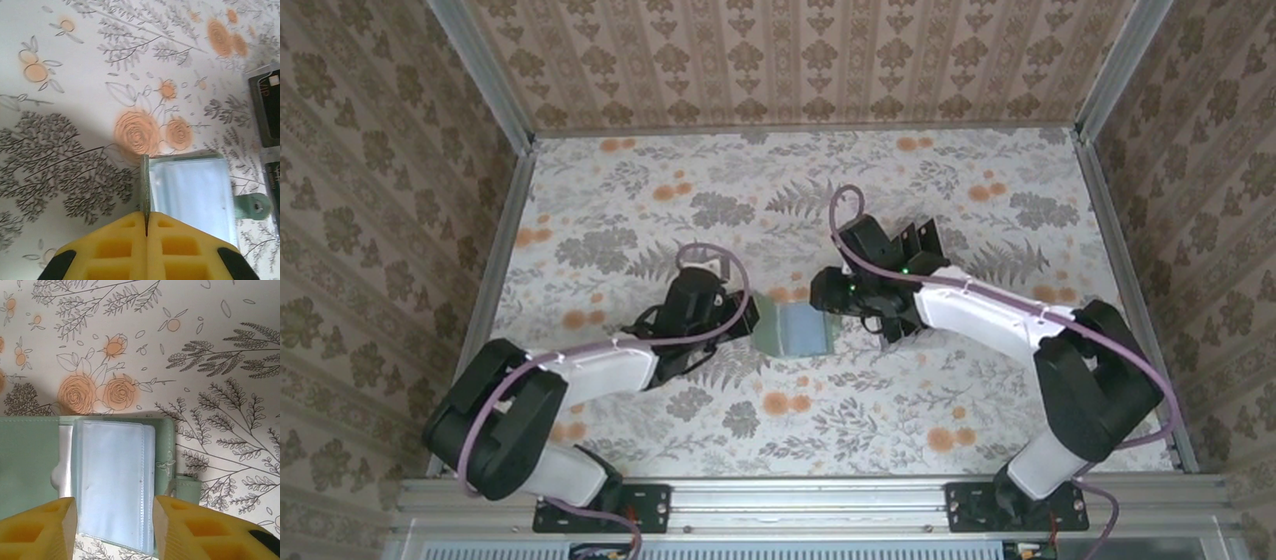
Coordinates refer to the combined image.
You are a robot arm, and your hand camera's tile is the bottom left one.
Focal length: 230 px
For this image, determine the depth of the card holder near (22, 466). -> Roughly 6.9 in from the viewpoint.
Where does the card holder near (22, 466) sit, left or right, with respect to the gripper? -> Left!
